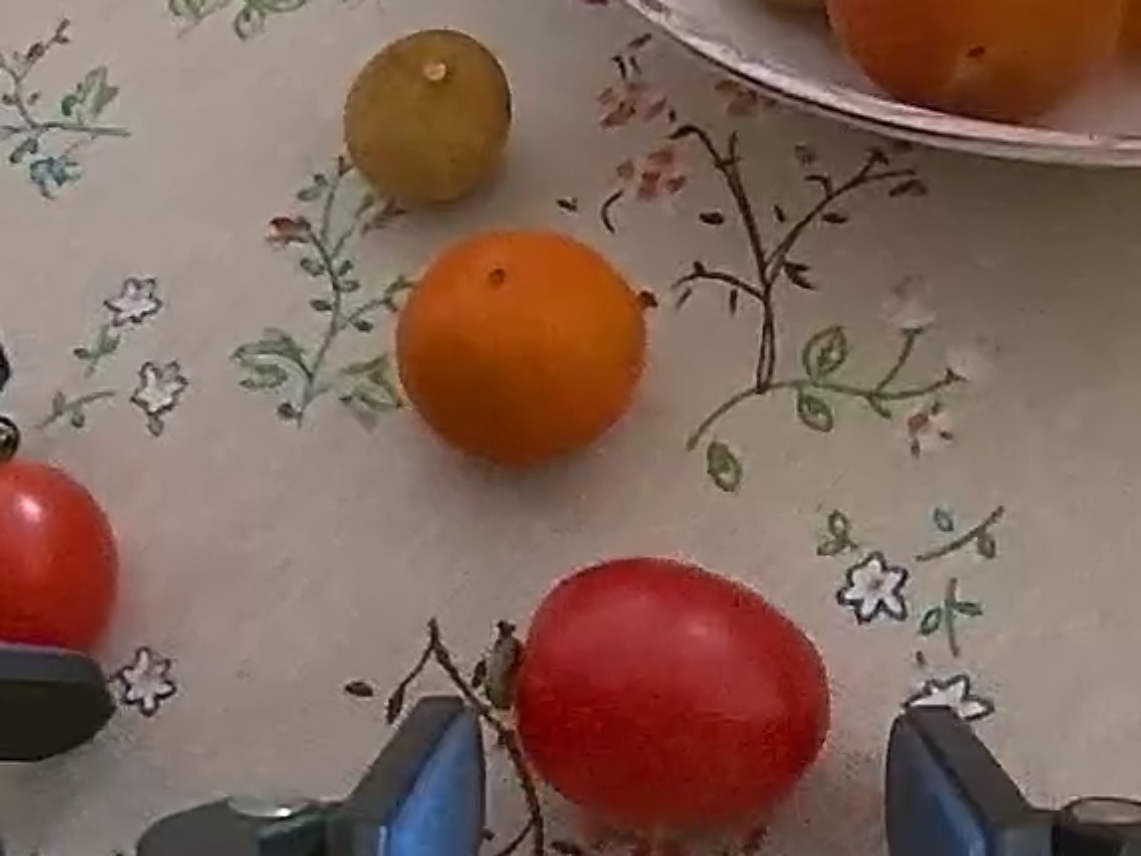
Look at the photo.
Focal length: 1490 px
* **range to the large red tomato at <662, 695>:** 0.139 meters
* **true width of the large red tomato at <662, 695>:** 0.031 meters
